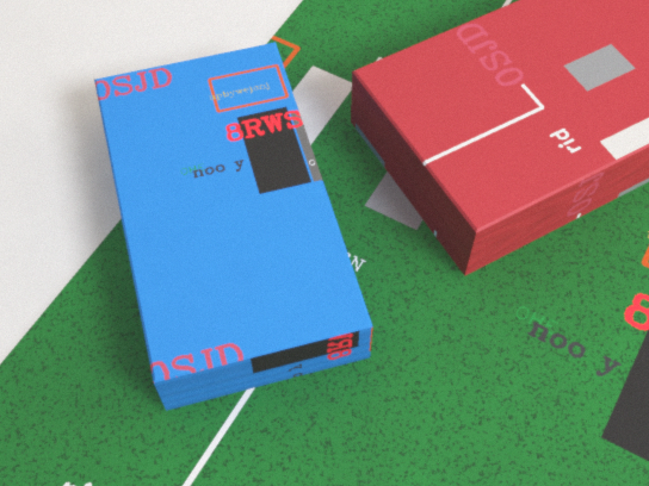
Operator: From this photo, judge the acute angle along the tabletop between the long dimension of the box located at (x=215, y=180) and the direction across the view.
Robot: 74 deg
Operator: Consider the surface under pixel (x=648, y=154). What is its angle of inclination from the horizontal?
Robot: 90 deg
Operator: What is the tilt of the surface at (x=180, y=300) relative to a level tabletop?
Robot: 0 deg
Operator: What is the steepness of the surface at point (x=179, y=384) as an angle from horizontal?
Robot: 90 deg
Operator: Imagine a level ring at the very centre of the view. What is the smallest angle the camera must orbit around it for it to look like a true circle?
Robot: 32 deg
